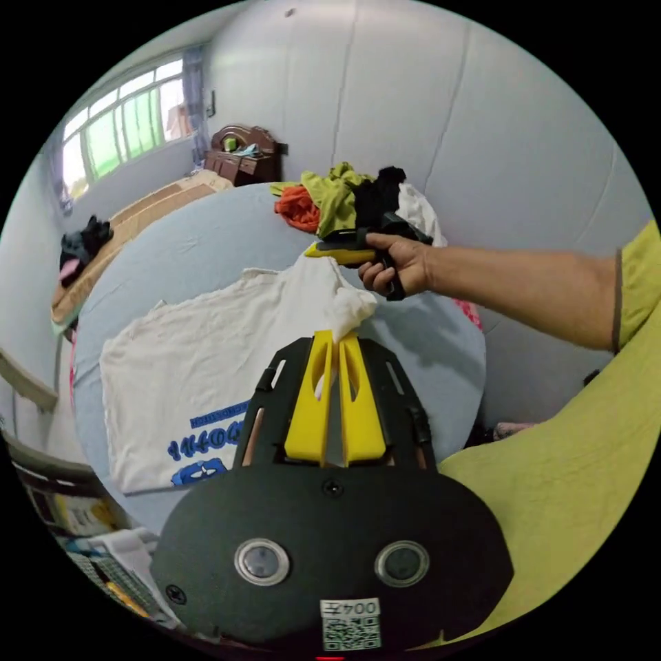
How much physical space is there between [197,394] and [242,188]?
44.11 inches

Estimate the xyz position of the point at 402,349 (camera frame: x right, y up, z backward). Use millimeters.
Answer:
(155, -32, -429)

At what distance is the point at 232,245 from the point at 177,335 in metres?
0.36

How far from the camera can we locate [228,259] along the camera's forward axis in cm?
51.5

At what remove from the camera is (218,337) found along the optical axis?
37.5 centimetres

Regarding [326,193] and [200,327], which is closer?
[200,327]

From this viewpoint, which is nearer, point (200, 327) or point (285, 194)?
point (200, 327)

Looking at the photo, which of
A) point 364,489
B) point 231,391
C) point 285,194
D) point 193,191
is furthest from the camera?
point 193,191

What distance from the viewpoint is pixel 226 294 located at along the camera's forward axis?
435 mm

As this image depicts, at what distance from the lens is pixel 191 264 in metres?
0.49

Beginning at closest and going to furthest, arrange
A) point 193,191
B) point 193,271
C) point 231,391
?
point 231,391
point 193,271
point 193,191

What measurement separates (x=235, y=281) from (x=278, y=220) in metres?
0.36

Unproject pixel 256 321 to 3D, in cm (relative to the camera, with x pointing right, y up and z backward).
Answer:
(-17.2, 3.0, -40.6)

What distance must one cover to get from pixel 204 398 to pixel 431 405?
453 mm

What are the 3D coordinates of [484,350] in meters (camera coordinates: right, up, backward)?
(0.437, -0.044, -0.466)

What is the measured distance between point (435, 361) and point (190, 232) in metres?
0.95

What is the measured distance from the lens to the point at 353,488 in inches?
1.79

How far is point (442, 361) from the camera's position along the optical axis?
0.43 metres

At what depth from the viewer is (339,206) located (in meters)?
0.55

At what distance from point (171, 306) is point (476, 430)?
1886 millimetres

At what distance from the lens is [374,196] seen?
1.786 feet

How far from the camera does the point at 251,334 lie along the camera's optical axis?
39.0cm

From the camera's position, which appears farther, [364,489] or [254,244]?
[254,244]
